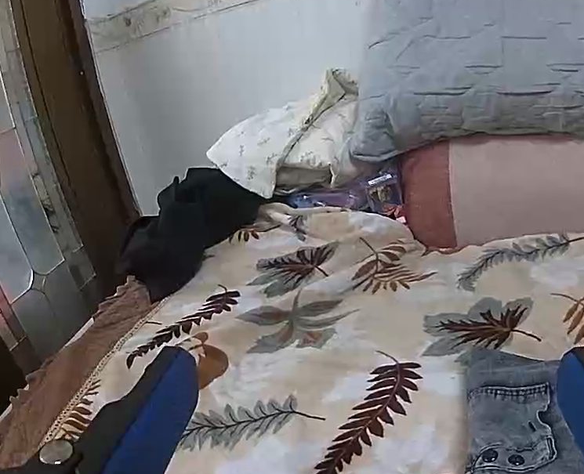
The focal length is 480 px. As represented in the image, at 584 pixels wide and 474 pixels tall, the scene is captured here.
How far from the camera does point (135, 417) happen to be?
0.303 ft

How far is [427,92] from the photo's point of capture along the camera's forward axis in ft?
2.466

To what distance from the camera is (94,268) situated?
4.246ft

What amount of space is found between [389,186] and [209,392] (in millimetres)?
487

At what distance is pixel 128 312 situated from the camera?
2.678 feet

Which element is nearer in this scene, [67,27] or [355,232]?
[355,232]

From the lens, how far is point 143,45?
49.66 inches

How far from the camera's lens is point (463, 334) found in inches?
22.97

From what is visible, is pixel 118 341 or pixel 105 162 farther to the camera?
pixel 105 162

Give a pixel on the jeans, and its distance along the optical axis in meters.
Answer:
(526, 465), 0.334 meters

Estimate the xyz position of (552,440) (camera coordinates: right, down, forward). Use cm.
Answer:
(21.8, 18.2, 34.8)

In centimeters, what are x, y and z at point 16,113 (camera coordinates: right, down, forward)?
(-70.7, -29.3, 104.2)

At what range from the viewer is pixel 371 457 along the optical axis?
0.450m

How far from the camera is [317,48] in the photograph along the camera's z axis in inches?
42.15

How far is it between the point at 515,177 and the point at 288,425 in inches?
21.43

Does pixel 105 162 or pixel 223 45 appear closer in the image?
pixel 223 45

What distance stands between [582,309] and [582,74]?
14.87 inches

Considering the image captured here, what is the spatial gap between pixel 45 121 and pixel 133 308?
63.6 centimetres
